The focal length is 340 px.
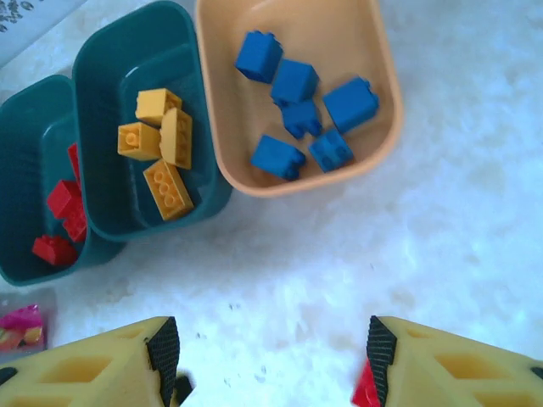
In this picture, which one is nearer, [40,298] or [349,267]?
[349,267]

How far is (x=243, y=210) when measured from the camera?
364 millimetres

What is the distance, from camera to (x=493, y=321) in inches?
10.68

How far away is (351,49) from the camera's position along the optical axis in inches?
13.10

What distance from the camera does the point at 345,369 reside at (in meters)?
0.309

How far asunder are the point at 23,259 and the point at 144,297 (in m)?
0.180

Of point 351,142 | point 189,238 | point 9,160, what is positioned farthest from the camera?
point 9,160

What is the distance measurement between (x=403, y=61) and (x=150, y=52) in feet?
0.971

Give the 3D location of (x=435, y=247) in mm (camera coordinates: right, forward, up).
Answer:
(144, 292, -35)

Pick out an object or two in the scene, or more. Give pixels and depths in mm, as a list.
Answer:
- orange tub [339, 34]: 339 mm

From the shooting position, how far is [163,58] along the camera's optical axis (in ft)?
1.367

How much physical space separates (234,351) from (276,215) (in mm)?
150

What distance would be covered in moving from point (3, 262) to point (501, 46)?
59.0cm

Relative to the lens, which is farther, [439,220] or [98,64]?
[98,64]

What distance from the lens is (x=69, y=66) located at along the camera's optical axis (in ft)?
1.614

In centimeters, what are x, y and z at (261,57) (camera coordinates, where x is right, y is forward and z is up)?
(-1.0, 33.3, 15.0)

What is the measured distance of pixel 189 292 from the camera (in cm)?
37.9

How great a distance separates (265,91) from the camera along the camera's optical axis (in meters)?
0.363
